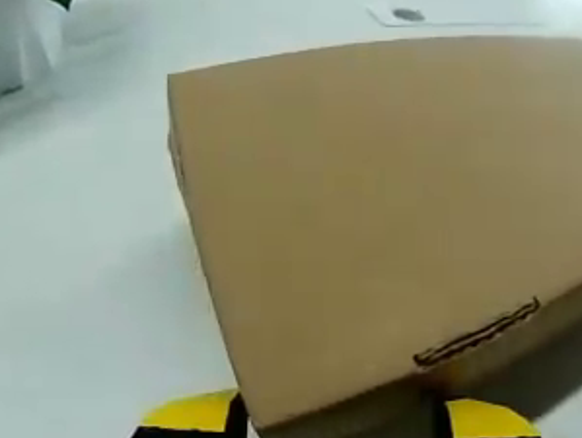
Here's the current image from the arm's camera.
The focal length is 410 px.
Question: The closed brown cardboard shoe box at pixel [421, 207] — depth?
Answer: 11.9 cm.

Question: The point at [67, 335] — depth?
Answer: 19.2 cm.

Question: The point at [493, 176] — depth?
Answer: 12.8 cm.

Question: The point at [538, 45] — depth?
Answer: 19.8 cm.

